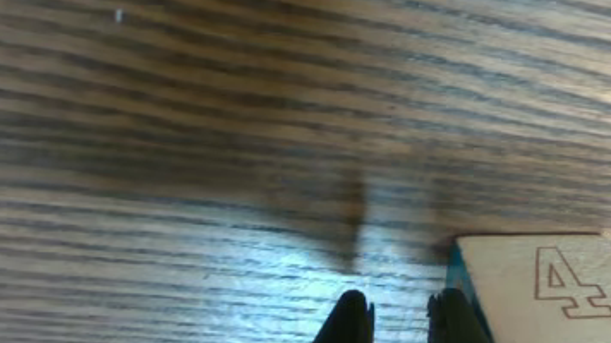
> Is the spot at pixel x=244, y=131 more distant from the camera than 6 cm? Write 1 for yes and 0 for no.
1
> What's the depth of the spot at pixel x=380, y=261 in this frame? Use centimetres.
Looks like 10.6 cm.
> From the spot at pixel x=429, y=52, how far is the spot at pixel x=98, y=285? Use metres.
Approximately 0.073 m.
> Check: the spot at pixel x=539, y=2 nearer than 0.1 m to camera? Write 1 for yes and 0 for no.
1
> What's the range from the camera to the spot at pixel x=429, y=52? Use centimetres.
Roughly 8.6 cm from the viewpoint.
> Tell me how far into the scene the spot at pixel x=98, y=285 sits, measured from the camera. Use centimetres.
Somewhere near 11.0 cm.
